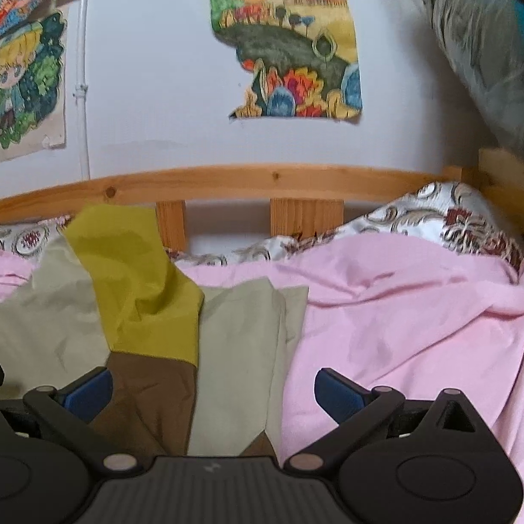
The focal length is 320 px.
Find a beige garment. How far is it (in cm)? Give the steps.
Location: (251, 324)
Opposite edges: (199, 364), (287, 373)
Apparent size = sqrt((287 - 199)**2 + (373 - 364)**2) = 88 px
Physical size ~ 6.3 cm
Depth = focal length * physical size / apparent size = 320 * 6.3 / 88 = 22.9 cm
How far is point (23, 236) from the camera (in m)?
0.488
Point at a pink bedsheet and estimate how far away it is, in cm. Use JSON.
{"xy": [408, 314], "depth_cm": 24.2}
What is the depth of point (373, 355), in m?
0.243
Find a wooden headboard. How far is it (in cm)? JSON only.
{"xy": [306, 196], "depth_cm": 46.4}
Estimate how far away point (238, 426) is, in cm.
17.5
